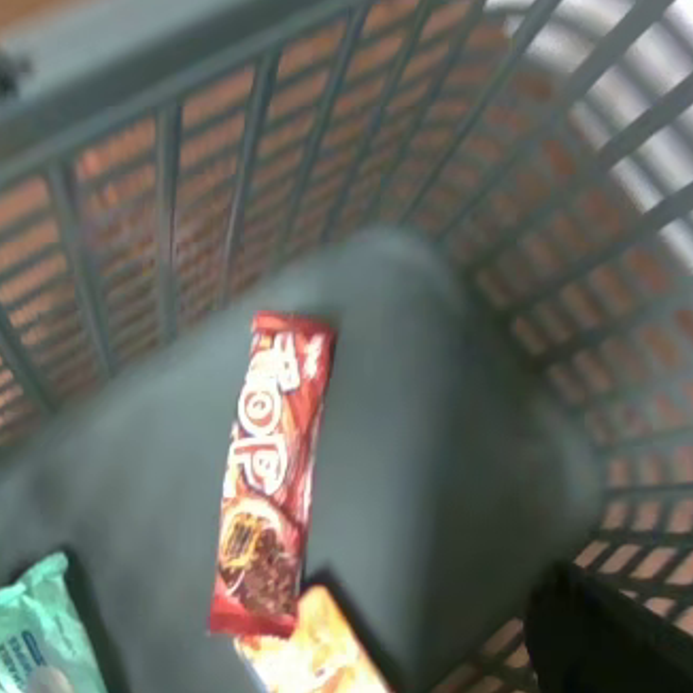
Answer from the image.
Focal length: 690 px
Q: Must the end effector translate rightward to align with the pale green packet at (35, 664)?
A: No.
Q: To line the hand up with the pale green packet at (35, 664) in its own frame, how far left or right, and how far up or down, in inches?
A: Left: 4 inches, down: 8 inches.
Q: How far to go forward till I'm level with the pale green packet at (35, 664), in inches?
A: 6 inches.
